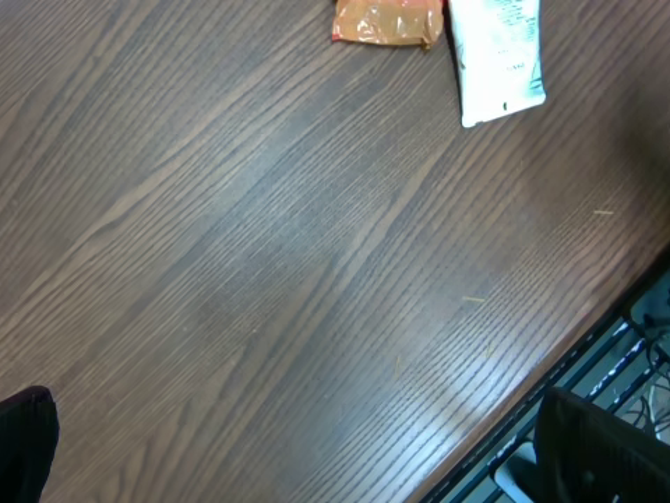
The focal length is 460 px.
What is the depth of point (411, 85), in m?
0.39
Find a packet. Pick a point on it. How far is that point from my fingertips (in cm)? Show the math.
Where the fingertips would meet: pixel (284, 413), depth ≈ 9.5 cm
Packet: pixel (373, 21), depth ≈ 37.4 cm
Forward = object depth - fingertip depth = 37.4 - 9.5 = 27.9 cm
Right of the fingertips ≈ 7.0 cm
Down from the fingertips ≈ -22.5 cm
Total distance = sqrt(forward^2 + right^2 + down^2) = sqrt(27.9^2 + 7.0^2 + (-22.5)^2) = 36.5 cm
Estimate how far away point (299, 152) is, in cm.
39.0
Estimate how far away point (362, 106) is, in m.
0.39
